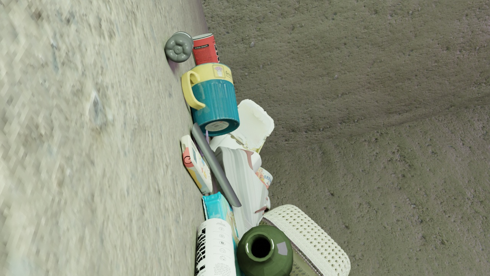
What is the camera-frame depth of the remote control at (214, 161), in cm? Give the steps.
Opposite edges: (192, 125), (237, 207)
Physical size across the view ≈ 14.5 cm
Size in pixels = √((237 - 192)² + (207 - 125)²) = 94 px
Focal length ≈ 350 px
Distance from the camera = focal length × physical size / size in pixels = 350 × 14.5 / 94 = 54.0 cm
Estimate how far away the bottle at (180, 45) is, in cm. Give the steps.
Opposite edges: (179, 31), (179, 63)
Physical size across the view ≈ 4.6 cm
Size in pixels = 63 - 31 = 32 px
Distance from the camera = focal length × physical size / size in pixels = 350 × 4.6 / 32 = 50.3 cm
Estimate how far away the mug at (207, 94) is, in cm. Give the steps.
Opposite edges: (204, 63), (218, 135)
Physical size across the view ≈ 12.7 cm
Size in pixels = √((218 - 204)² + (135 - 63)²) = 73 px
Distance from the camera = focal length × physical size / size in pixels = 350 × 12.7 / 73 = 60.9 cm
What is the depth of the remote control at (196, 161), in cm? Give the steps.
Opposite edges: (180, 138), (211, 192)
Physical size across the view ≈ 8.4 cm
Size in pixels = √((211 - 180)² + (192 - 138)²) = 62 px
Distance from the camera = focal length × physical size / size in pixels = 350 × 8.4 / 62 = 47.4 cm
